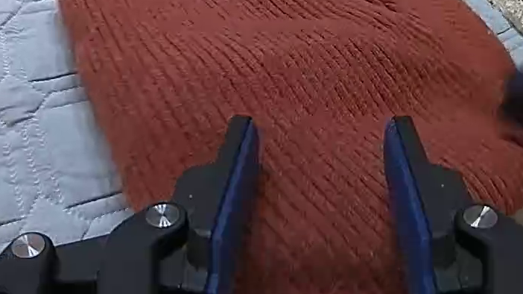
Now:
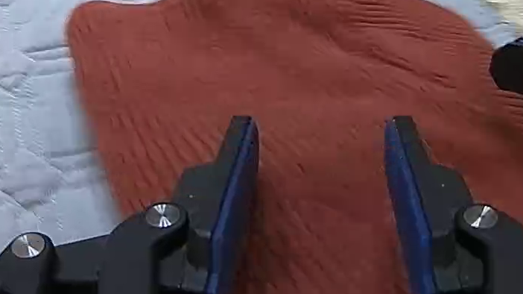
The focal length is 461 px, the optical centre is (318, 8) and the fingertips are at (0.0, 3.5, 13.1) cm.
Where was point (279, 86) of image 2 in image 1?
[249, 12]
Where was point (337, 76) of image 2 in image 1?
[301, 3]
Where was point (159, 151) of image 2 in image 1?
[136, 72]
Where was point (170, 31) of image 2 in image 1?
out of view
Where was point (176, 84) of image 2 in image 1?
[152, 14]
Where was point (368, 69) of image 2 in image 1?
out of view
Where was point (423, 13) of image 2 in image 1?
out of view
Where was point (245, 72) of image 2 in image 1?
[216, 2]
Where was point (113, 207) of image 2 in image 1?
[93, 124]
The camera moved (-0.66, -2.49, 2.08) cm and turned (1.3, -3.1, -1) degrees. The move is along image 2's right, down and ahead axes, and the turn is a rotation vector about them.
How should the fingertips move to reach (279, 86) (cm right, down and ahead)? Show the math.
Match in image 1: (249, 12)
Lens distortion: small
Corrected for the turn = (249, 12) rotated by (-1.3, 3.1, 1) degrees = (274, 21)
Shift in y = 21 - 86 = -65 px
Pixels from centre = 21 - 8 = 13 px
Depth = (focal length · move down - pixels from centre · move ahead) / shift = (461 · (-2.49) - 13 · 2.08) / (-65) = (-1147.89 - 27.04) / (-65) = -1174.93 / (-65) = 18.1 cm
Right of the camera = (x - centre x) · depth / focal length = (279 - 318) · 18.1 / 461 = -1.5 cm
Down from the camera = (y - centre y) · depth / focal length = (86 - 8) · 18.1 / 461 = 3.1 cm
From the fingertips = (right, down, depth) - fingertips = (-1.5, 3.1, 18.1) - (0.0, 3.5, 13.1) = (-1.5, -0.4, 5.0) cm
Would closing now pinch that exact spot? no
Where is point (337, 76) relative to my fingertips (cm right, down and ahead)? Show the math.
Match in image 1: (301, 3)
Lens distortion: small
Corrected for the turn = (301, 3) rotated by (-1.3, 3.1, 1) degrees = (326, 13)
Shift in y = 13 - 76 = -63 px
Pixels from centre = 13 - 8 = 5 px
Depth = (focal length · move down - pixels from centre · move ahead) / shift = (461 · (-2.49) - 5 · 2.08) / (-63) = (-1147.89 - 10.4) / (-63) = -1158.29 / (-63) = 18.4 cm
Right of the camera = (x - centre x) · depth / focal length = (337 - 318) · 18.4 / 461 = 0.8 cm
Down from the camera = (y - centre y) · depth / focal length = (76 - 8) · 18.4 / 461 = 2.7 cm
From the fingertips = (right, down, depth) - fingertips = (0.8, 2.7, 18.4) - (0.0, 3.5, 13.1) = (0.8, -0.8, 5.3) cm
Would closing now pinch that exact spot? no
